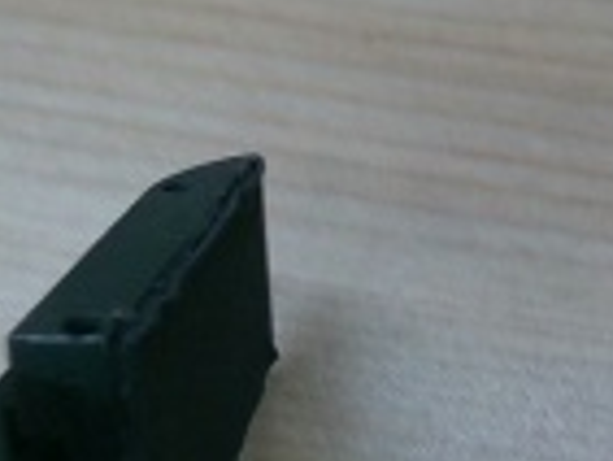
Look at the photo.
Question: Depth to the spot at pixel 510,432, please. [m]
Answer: about 0.103 m

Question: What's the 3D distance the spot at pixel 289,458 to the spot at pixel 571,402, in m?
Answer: about 0.031 m

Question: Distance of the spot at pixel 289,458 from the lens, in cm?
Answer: about 10.7 cm

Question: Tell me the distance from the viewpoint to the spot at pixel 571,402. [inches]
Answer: about 4.0 in

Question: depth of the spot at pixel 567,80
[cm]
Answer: about 12.0 cm

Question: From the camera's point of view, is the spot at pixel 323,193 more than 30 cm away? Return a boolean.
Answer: false

